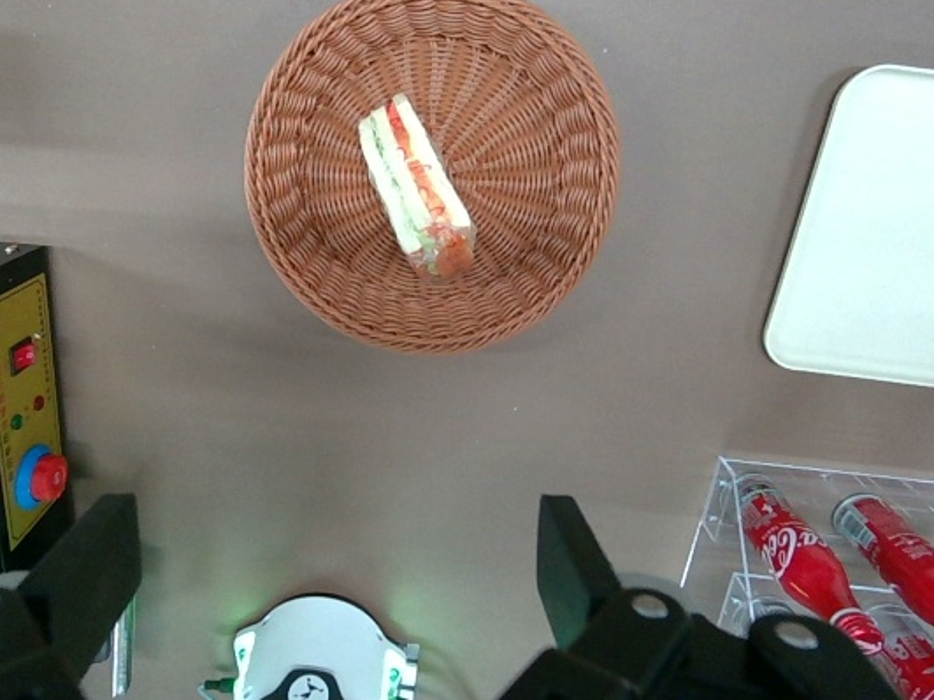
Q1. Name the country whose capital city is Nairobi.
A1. Nairobi is the capital city of Kenya.

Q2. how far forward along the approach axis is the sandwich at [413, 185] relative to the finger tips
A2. about 340 mm

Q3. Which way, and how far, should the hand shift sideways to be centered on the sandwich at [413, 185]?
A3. 28 mm right

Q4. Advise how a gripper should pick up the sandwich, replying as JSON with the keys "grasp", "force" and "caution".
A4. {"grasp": "close the fingers across the narrow width near the middle", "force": "gentle", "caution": "avoid squashing the soft bread or tearing the clear wrapping"}

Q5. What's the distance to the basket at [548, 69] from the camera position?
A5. about 527 mm

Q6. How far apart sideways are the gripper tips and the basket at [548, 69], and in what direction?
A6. 134 mm right

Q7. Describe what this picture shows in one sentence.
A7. A wrapped sandwich lies in a round wicker basket on a grey surface, with a pale tray, a clear rack of red bottles, a yellow panel with a red button, a white rounded device and black gripper parts around it.

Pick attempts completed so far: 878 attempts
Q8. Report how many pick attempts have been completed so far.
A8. 878 pick attempts have been completed so far.

